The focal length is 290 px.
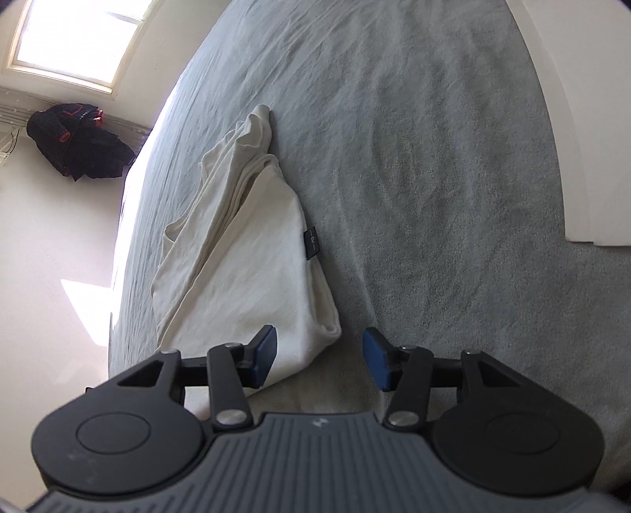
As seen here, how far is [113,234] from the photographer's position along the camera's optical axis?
196.5 cm

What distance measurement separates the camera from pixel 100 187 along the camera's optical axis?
2.021 meters

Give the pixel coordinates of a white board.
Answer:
(583, 138)

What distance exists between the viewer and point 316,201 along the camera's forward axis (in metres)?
0.203

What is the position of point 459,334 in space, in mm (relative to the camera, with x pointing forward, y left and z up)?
(116, -62, -32)

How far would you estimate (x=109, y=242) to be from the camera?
6.269ft

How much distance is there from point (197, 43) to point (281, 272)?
2545mm

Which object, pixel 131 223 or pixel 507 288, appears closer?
pixel 507 288

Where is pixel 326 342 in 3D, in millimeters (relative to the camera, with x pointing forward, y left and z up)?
(156, -5, -44)

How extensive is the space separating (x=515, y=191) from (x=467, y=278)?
0.150 feet

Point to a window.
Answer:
[71, 40]

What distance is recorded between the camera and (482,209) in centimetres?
11.8

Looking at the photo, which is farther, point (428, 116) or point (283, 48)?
point (283, 48)

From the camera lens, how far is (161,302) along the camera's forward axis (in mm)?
411

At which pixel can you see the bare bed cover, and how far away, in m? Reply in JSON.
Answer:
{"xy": [433, 178], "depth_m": 0.140}

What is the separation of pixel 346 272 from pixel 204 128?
47.9cm

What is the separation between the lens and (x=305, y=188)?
0.706 ft

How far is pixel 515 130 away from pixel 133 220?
1.263 m

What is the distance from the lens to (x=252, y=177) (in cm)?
25.0

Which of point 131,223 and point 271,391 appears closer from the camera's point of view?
point 271,391

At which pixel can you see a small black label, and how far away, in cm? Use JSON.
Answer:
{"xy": [311, 245], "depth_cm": 19.2}
